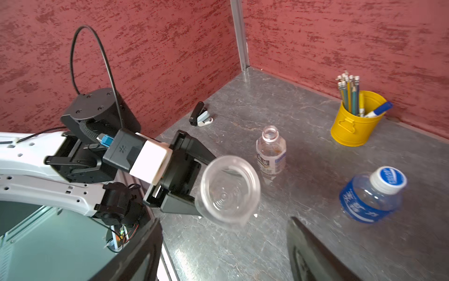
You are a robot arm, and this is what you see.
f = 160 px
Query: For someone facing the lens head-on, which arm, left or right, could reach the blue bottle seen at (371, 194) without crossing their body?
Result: left
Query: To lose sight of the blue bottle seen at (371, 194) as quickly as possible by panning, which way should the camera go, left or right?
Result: left
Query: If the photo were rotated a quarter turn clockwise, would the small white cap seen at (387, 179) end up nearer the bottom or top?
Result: bottom
